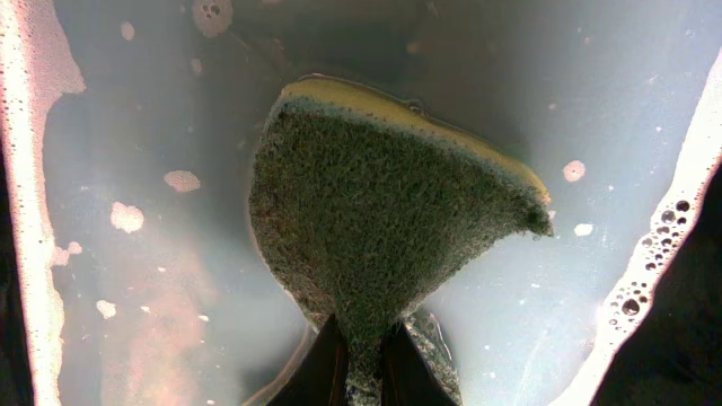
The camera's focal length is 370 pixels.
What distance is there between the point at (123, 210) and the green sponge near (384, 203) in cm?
7 centimetres
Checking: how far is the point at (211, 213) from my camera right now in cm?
10 centimetres
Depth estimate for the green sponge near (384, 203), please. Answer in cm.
8 centimetres
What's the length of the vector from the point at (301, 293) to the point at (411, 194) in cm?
4 centimetres
